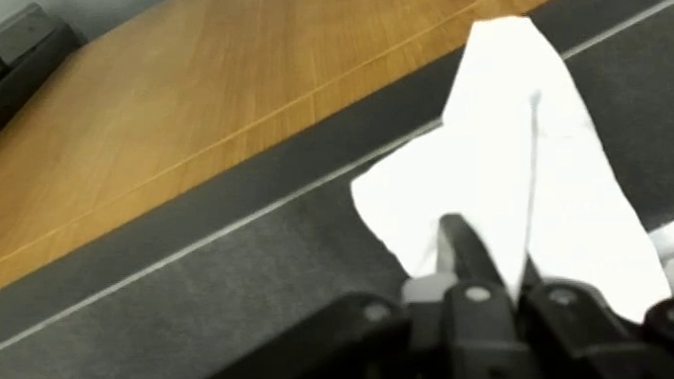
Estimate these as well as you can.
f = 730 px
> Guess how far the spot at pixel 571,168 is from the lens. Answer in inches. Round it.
The spot at pixel 571,168 sits about 7in away.
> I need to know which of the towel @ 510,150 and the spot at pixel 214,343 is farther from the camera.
That's the spot at pixel 214,343.
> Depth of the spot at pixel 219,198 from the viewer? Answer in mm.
201mm, roughly.
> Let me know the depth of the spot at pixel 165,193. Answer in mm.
Depth: 315mm.
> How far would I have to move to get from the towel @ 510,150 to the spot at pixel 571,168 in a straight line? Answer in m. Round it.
Estimated: 0.02m.
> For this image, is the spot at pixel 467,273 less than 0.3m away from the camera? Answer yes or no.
Yes.
